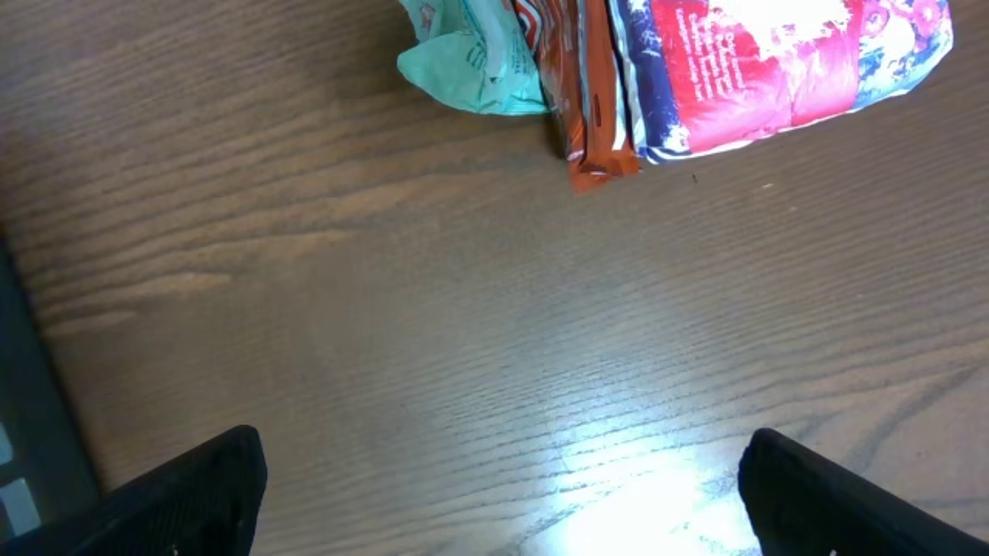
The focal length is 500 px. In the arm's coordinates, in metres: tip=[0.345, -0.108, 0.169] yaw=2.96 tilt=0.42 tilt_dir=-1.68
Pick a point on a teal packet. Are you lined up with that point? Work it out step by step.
Teal packet: pixel (469, 64)
Where the gripper would land: (506, 329)
Error right in the picture ≈ -0.017 m
Error up in the picture ≈ 0.125 m
Picture right, in the arm's axes = (cos(yaw), sin(yaw)) = (cos(2.96), sin(2.96)) = (-0.984, 0.181)
Picture up, in the arm's axes = (-sin(yaw), cos(yaw)) = (-0.181, -0.984)
Move = error right * picture right + error up * picture up = -0.017 * (-0.984, 0.181) + 0.125 * (-0.181, -0.984) = (-0.006, -0.126) m
Goal = tip + move = (0.345, -0.108) + (-0.006, -0.126) = (0.339, -0.234) m
Distance to move = sqrt((-0.006)^2 + (-0.126)^2) = 0.126 m
Lined up (within 0.02 m)? 0.126 >= 0.02, so no
